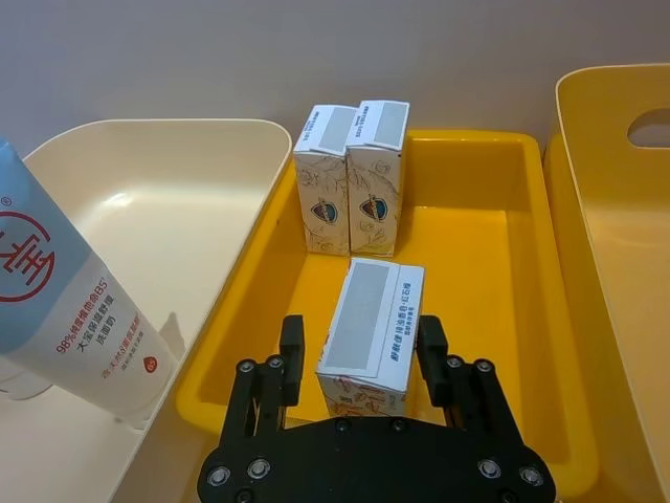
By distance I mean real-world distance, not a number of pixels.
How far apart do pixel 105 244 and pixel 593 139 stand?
1.373ft

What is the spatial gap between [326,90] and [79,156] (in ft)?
0.841

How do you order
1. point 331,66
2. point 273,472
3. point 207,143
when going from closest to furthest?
point 273,472 < point 331,66 < point 207,143

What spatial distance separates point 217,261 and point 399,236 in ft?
0.512

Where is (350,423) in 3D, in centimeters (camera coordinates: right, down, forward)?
(0.4, 5.1, 12.3)

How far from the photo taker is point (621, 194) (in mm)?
316

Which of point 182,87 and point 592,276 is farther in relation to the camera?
point 182,87

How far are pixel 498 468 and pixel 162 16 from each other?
1.158ft

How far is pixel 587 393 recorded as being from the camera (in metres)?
0.166

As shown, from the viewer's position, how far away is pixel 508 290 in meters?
0.291

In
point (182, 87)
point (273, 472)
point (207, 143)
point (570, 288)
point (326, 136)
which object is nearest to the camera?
point (273, 472)

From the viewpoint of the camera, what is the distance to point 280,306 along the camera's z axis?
28.5 centimetres

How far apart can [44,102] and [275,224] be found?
0.983 ft

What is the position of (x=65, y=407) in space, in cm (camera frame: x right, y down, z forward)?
(-18.5, 10.6, 27.8)

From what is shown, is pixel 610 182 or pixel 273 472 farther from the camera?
pixel 610 182

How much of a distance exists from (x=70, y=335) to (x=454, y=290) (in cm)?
23.7

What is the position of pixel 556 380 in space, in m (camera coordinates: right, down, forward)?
(0.096, 0.057, 0.179)

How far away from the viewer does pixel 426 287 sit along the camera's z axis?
0.998ft

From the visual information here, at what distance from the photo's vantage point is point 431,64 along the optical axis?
0.951 ft

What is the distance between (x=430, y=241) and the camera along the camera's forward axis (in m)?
0.333

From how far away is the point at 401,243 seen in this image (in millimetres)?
335

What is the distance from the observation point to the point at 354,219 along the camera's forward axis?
299 mm

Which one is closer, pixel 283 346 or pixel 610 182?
pixel 283 346
